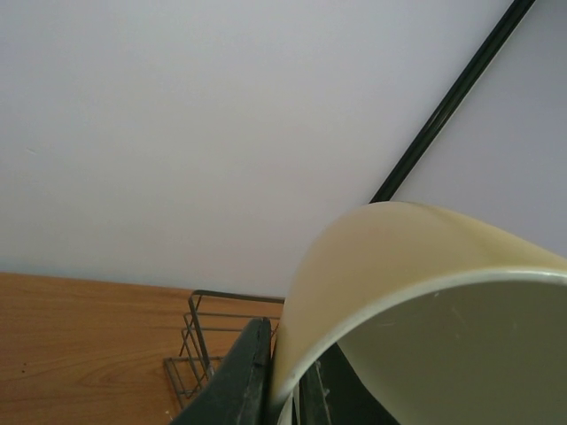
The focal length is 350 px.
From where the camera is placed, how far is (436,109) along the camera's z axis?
0.836 meters

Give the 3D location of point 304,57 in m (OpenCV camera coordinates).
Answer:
(0.040, -0.261, 0.576)

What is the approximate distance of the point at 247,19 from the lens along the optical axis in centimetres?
49.5

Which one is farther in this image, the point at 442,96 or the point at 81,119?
the point at 442,96

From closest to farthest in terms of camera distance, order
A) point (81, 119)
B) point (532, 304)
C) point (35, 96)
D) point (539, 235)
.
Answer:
point (532, 304) → point (35, 96) → point (81, 119) → point (539, 235)

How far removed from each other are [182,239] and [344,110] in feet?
1.319

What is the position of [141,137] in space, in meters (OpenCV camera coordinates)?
(-0.204, -0.111, 0.506)

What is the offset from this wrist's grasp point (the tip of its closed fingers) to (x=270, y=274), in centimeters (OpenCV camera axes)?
(-2.6, 11.3, 75.4)

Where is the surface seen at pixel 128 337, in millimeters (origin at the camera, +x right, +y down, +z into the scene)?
(-231, 190, 525)

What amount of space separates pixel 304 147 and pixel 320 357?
63.8 cm

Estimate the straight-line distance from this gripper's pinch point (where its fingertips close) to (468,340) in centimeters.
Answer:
6.7

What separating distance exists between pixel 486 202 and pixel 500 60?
0.315 m

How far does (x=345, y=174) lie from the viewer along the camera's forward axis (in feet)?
2.623

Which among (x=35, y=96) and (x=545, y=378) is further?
(x=35, y=96)

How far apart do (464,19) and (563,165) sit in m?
0.362

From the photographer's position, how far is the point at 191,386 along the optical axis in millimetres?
512

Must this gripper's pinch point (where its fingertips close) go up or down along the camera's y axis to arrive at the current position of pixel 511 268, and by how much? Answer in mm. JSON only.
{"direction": "up", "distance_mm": 25}

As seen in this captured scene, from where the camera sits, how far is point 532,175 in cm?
71.3

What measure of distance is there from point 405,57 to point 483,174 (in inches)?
12.31

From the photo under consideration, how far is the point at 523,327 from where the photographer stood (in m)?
0.105

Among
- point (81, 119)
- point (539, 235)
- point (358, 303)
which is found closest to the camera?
point (358, 303)

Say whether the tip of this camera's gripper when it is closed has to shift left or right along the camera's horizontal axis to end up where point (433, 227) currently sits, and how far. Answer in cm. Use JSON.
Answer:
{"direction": "right", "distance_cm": 3.6}

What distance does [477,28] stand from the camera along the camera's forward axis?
0.759 m

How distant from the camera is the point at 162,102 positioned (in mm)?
494

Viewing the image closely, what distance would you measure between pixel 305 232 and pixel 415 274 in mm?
771

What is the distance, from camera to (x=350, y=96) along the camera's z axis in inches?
26.55

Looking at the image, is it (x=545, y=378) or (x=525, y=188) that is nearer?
(x=545, y=378)
